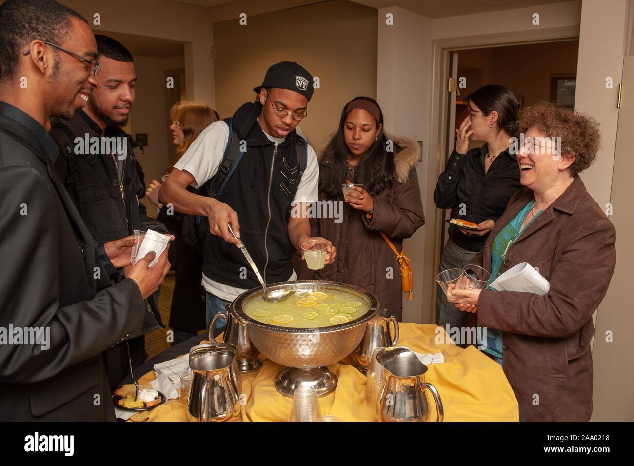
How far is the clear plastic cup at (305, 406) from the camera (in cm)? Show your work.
Edges: (305, 386), (305, 422)
Physical span ≈ 9.5 cm
Span in pixels = 422 − 386 = 36 px
Focal length ≈ 480 px
Distance from the camera = focal length × physical span / span in pixels = 480 × 9.5 / 36 = 126.7 cm
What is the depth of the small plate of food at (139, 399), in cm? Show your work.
Edges: (113, 402), (165, 396)
Physical span ≈ 16.0 cm
Span in pixels = √((165 − 113)² + (402 − 396)²) = 52 px
Distance from the camera = focal length × physical span / span in pixels = 480 × 16.0 / 52 = 147.7 cm
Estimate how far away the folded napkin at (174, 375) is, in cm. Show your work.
Edges: (155, 376), (189, 365)
Physical span ≈ 12.3 cm
Span in pixels = √((189 − 155)² + (376 − 365)²) = 36 px
Distance from the camera = focal length × physical span / span in pixels = 480 × 12.3 / 36 = 164.0 cm
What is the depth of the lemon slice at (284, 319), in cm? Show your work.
Edges: (272, 319), (293, 319)
Physical span ≈ 6.7 cm
Span in pixels = 293 − 272 = 21 px
Distance from the camera = focal length × physical span / span in pixels = 480 × 6.7 / 21 = 153.1 cm
